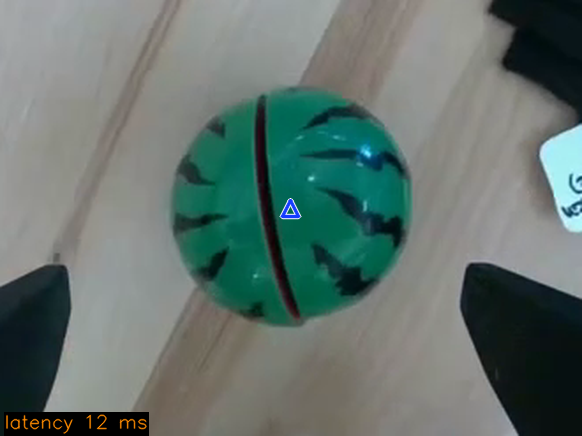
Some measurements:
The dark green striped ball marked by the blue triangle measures 5.6 centimetres across.
